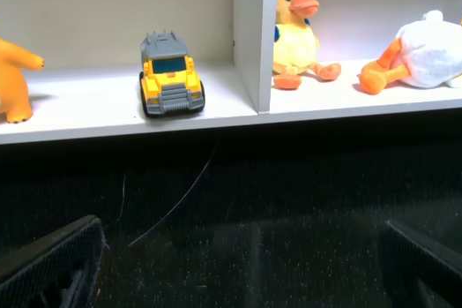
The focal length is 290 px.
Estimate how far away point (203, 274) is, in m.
0.25
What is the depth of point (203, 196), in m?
0.33
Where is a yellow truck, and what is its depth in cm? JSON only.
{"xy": [172, 92], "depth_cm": 26.8}
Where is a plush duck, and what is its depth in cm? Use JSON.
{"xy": [438, 48], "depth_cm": 30.5}
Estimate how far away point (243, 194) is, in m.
0.33
